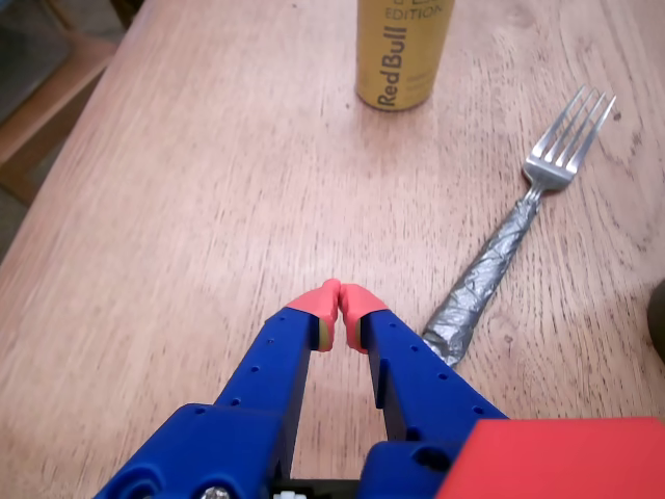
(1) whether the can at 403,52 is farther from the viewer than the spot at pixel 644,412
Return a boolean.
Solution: True
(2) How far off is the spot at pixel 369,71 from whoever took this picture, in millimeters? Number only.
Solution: 375
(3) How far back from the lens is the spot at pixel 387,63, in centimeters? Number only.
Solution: 36.1
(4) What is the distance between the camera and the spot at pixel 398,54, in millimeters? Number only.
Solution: 352
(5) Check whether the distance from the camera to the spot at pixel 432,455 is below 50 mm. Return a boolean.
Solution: False
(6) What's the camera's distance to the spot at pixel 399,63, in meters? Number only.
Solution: 0.359
